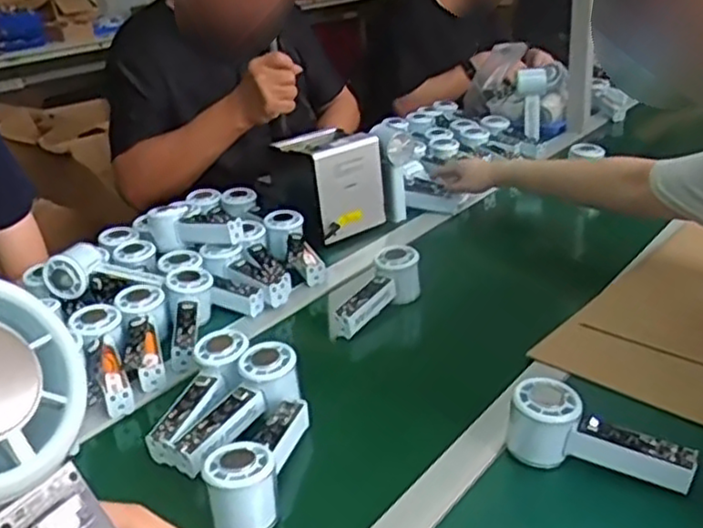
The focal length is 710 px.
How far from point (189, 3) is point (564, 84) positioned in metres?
0.807

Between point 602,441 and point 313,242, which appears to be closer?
point 602,441

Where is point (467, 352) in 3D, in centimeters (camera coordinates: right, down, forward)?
(19.0, 14.5, 116.6)

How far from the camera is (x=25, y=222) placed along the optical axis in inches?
42.37

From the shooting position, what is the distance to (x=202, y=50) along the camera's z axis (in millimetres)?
1251

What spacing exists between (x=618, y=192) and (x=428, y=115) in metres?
0.592

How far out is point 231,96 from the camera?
3.661 feet

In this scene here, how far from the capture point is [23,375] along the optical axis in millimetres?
183

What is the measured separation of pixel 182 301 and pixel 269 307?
0.108m

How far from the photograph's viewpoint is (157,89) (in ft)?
3.967

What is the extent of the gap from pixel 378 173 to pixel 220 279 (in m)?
0.301

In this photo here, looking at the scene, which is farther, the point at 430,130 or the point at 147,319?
the point at 430,130

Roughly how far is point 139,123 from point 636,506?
0.957 m

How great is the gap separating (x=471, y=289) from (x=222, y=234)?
421mm

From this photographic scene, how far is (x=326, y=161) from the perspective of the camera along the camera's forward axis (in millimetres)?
996

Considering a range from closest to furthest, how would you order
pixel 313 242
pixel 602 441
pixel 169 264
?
1. pixel 602 441
2. pixel 169 264
3. pixel 313 242

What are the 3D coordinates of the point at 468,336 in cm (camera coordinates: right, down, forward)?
(19.0, 11.8, 115.9)

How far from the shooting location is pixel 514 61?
1513 mm

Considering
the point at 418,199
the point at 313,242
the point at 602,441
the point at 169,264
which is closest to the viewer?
the point at 602,441

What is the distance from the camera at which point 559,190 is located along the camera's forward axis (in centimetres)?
104.4

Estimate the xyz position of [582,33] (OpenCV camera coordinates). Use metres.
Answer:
(0.431, -0.431, 1.334)

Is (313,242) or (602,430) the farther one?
(313,242)

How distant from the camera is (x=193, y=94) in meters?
1.240
